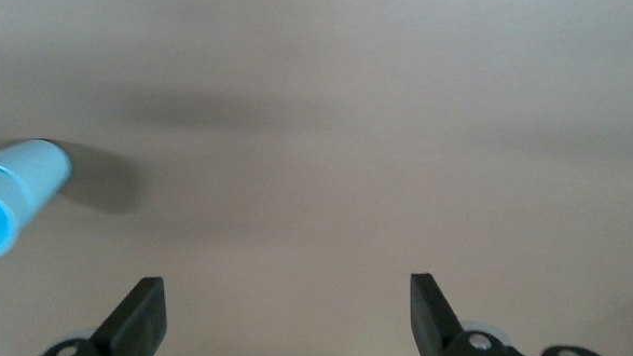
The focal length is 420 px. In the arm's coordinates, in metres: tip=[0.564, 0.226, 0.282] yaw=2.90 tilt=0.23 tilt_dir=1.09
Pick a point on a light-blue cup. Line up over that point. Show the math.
Light-blue cup: at (16, 179)
Spot straight below the gripper: (319, 91)
Error right in the image ≈ -0.278 m
Error up in the image ≈ -0.061 m
Image right, in the arm's axes = (cos(yaw), sin(yaw)) = (cos(2.90), sin(2.90)) = (-0.971, 0.239)
Image up, in the arm's axes = (-sin(yaw), cos(yaw)) = (-0.239, -0.971)
Move = error right × image right + error up × image up = -0.278 × (-0.971, 0.239) + (-0.061) × (-0.239, -0.971) = (0.285, -0.007) m
Goal = tip + move = (0.564, 0.226) + (0.285, -0.007) = (0.849, 0.219) m
Distance to move = √(0.285² + (-0.007)²) = 0.285 m
Lined up already (within 0.02 m)? 0.285 ≥ 0.02, so no
